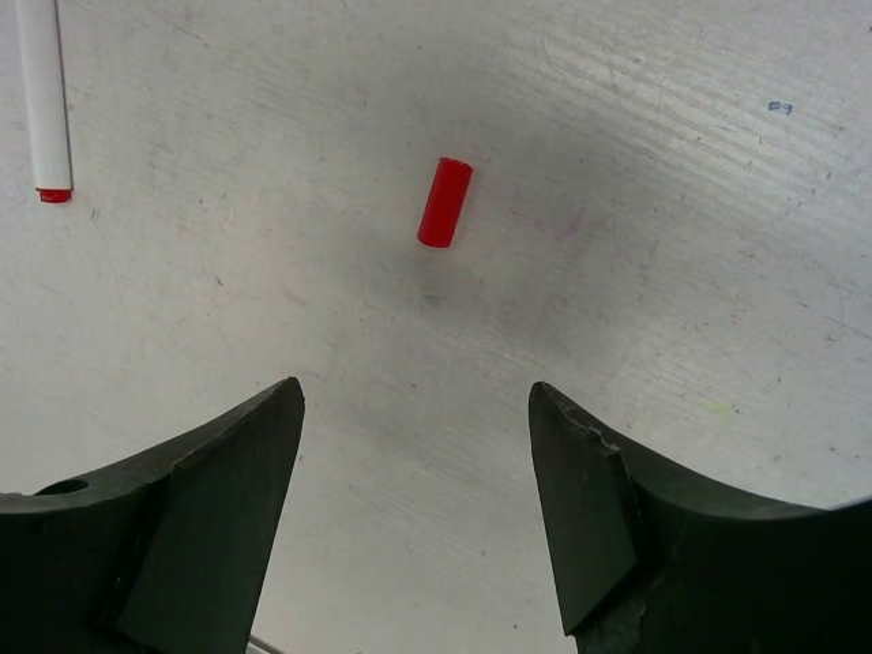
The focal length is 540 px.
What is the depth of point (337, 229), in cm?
21.1
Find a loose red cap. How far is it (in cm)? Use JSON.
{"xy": [444, 202], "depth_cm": 18.8}
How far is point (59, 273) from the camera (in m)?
0.255
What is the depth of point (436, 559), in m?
0.253
